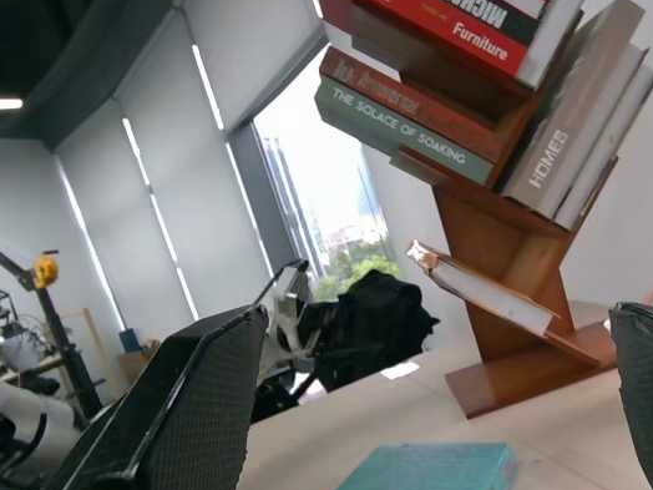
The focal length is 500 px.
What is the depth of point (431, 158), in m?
0.577
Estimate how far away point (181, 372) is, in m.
0.070
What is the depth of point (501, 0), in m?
0.539
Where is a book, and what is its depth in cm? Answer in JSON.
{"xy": [471, 286], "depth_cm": 54.7}
